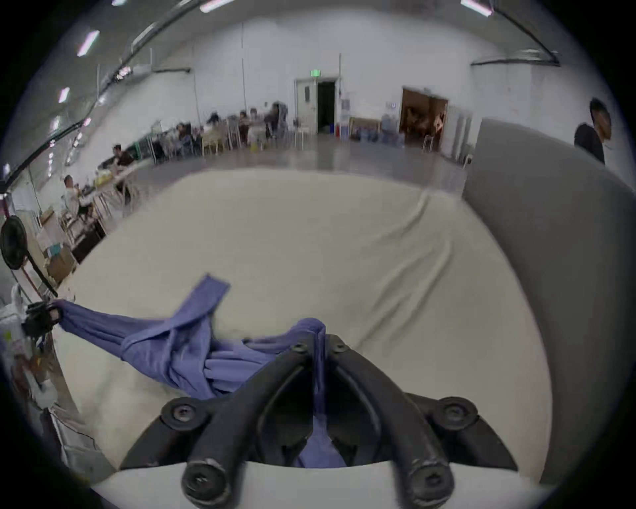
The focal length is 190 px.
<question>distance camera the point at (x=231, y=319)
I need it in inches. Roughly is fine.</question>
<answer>Roughly 14 in.</answer>
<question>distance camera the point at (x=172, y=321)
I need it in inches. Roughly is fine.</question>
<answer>Roughly 13 in.</answer>
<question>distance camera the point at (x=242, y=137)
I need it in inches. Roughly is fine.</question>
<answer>Roughly 172 in.</answer>
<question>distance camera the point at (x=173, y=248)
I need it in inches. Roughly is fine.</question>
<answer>Roughly 21 in.</answer>
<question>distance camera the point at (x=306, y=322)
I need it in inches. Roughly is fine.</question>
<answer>Roughly 14 in.</answer>
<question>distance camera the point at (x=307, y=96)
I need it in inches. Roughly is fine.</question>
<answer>Roughly 191 in.</answer>
